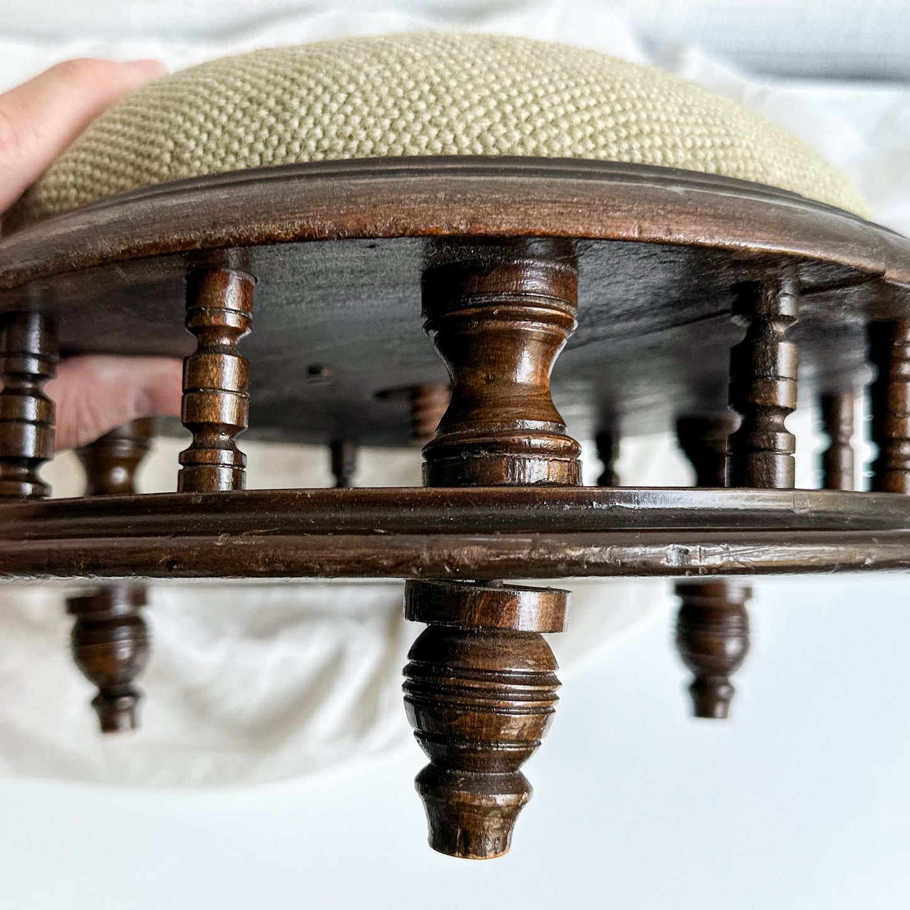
By my estimate, the beige linen cushion at 424,116 is 383 mm from the camera.
The actual distance between the carved foot on leg at 478,705 and the beige linen cushion at 424,116 is close to 149 mm.
The carved foot on leg at 478,705 sits 397 mm from the camera.
The spot at pixel 420,679 sits 407 mm from the camera.
distance from the spot at pixel 420,679 to the spot at pixel 490,270 is roughly 109 mm
In camera coordinates, the spot at pixel 599,199 has a depth of 364 mm.
